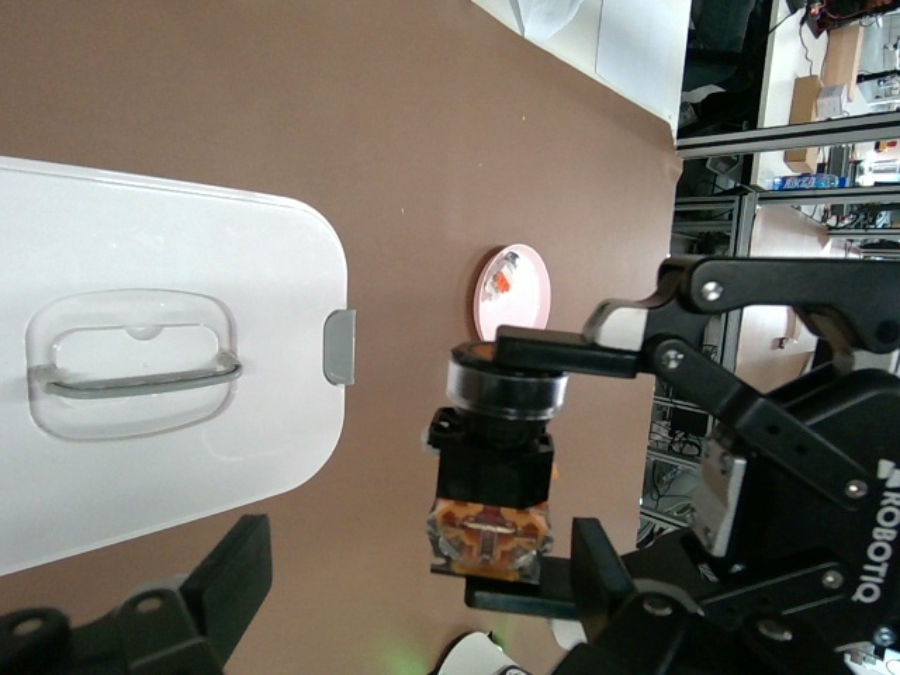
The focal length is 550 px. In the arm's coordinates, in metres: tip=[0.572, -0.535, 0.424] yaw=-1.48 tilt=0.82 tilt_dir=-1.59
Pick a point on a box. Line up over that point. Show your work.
Box: at (141, 281)
Spot straight below the gripper: (420, 549)
Offset right in the image ≈ 0.014 m (measured parallel to the ground, though from here the point appears left of the landing spot)
Offset up in the image ≈ 0.074 m
Image right, in the arm's axes = (cos(yaw), sin(yaw)) = (cos(-1.48), sin(-1.48)) = (0.091, -0.996)
Image up, in the arm's axes = (-sin(yaw), cos(yaw)) = (0.996, 0.091)
Move = offset right × image right + offset up × image up = 0.014 × (0.091, -0.996) + 0.074 × (0.996, 0.091) = (0.075, -0.007) m
Target = tip + move = (0.572, -0.535) + (0.075, -0.007) = (0.647, -0.542) m
Length of the move = √(0.075² + (-0.007)²) = 0.075 m
Lined up already (within 0.02 m)? 0.075 ≥ 0.02, so no
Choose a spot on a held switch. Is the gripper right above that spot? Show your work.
Held switch: at (490, 485)
Spot straight below the gripper: (420, 549)
Offset right in the image ≈ 0.001 m
Offset up in the image ≈ 0.028 m
Image right, in the arm's axes = (cos(yaw), sin(yaw)) = (cos(-1.48), sin(-1.48)) = (0.091, -0.996)
Image up, in the arm's axes = (-sin(yaw), cos(yaw)) = (0.996, 0.091)
Move = offset right × image right + offset up × image up = 0.001 × (0.091, -0.996) + 0.028 × (0.996, 0.091) = (0.028, 0.002) m
Target = tip + move = (0.572, -0.535) + (0.028, 0.002) = (0.600, -0.533) m
Length of the move = √(0.028² + 0.002²) = 0.028 m
Lined up (within 0.02 m)? 0.028 ≥ 0.02, so no
